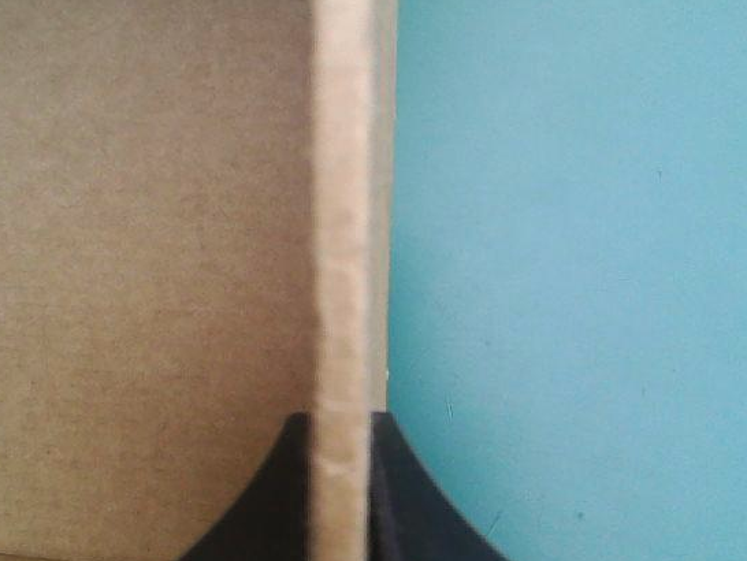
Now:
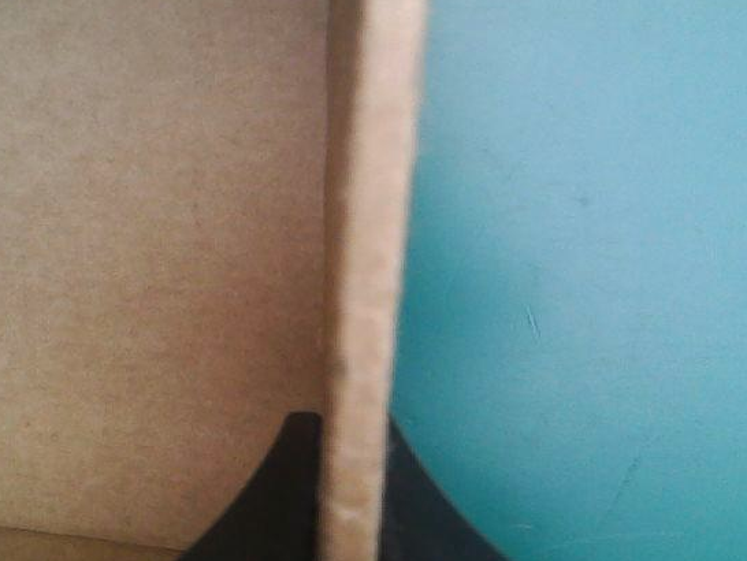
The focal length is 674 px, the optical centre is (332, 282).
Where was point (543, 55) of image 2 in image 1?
[485, 256]
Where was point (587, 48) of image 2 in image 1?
[508, 258]
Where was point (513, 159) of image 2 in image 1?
[461, 307]
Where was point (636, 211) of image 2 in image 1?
[526, 350]
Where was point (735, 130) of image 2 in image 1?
[584, 317]
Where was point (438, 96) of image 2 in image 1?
[425, 265]
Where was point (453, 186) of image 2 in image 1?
[425, 315]
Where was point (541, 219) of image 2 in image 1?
[471, 344]
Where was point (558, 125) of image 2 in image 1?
[488, 294]
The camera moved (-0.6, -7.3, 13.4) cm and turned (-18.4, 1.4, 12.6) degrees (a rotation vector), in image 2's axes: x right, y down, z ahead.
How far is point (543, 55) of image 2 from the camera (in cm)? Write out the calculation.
Match in image 1: (485, 256)
Lens distortion: small
With the camera's turn undone = (485, 256) rotated by (18.4, -1.4, -12.6) degrees = (444, -3)
Shift in x = 444 - 543 = -99 px
Pixels from centre = 444 - 332 = 112 px
Depth = (focal length * move right - pixels from centre * move ahead) / shift = (674 * (-0.6) - 112 * 13.4) / (-99) = (-404.4 - 1500.8) / (-99) = -1905.2 / (-99) = 19.2 cm
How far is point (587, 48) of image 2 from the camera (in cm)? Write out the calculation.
Match in image 1: (508, 258)
Lens distortion: small
With the camera's turn undone = (508, 258) rotated by (18.4, -1.4, -12.6) degrees = (468, -7)
Shift in x = 468 - 587 = -119 px
Pixels from centre = 468 - 332 = 136 px
Depth = (focal length * move right - pixels from centre * move ahead) / shift = (674 * (-0.6) - 136 * 13.4) / (-119) = (-404.4 - 1822.4) / (-119) = -2226.8 / (-119) = 18.7 cm
